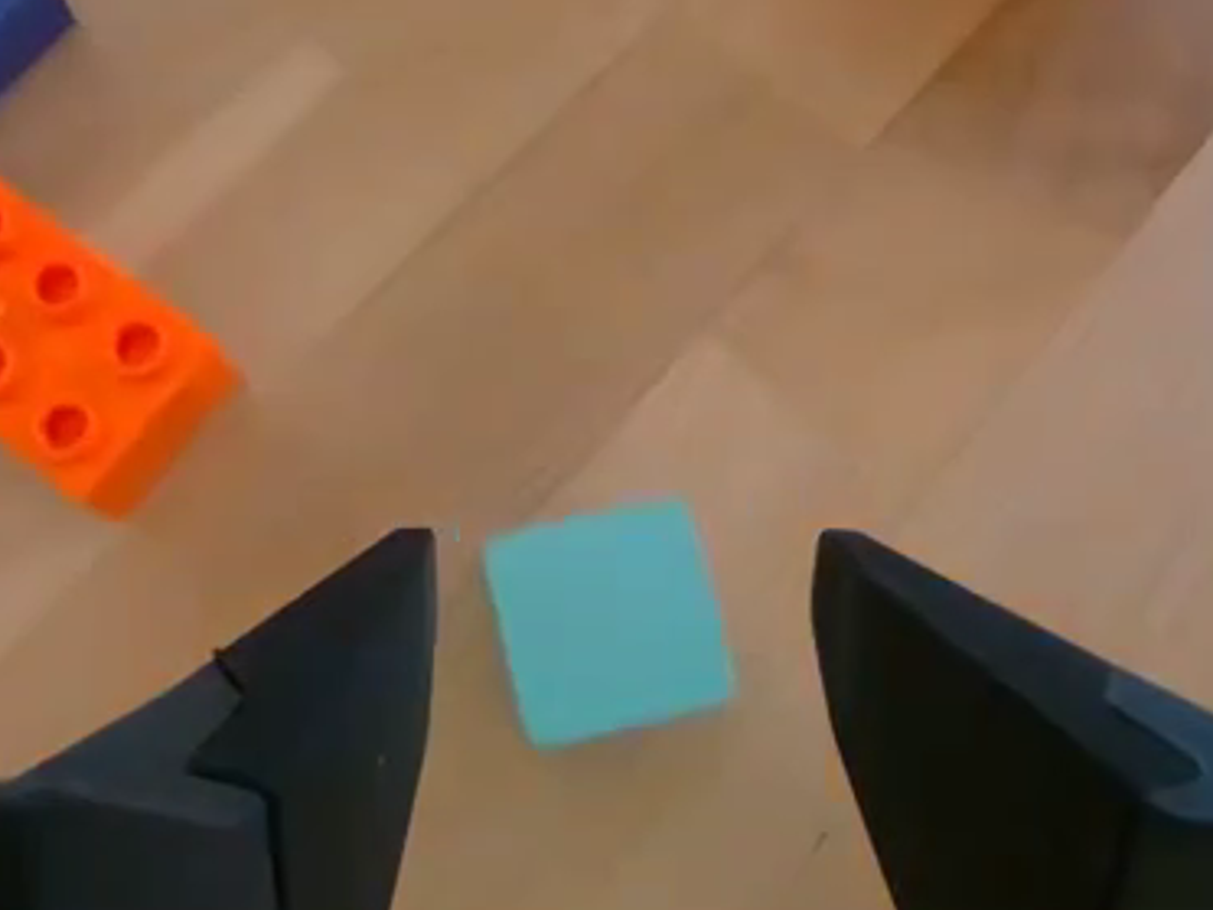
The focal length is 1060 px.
Operator: Which horizontal direction in the frame leads the orange-red brick @ [11, 318] to the mint-green block @ [608, 621]?
Robot: Right.
Operator: if the fingers only open to 5 centimetres, is the mint-green block @ [608, 621] narrow enough for them? Write 1 for yes and 0 for no.
Robot: 1
Operator: The mint-green block @ [608, 621] remains still. In the picture, must the orange-red brick @ [11, 318] travel down or up to get to it?
Robot: Down.
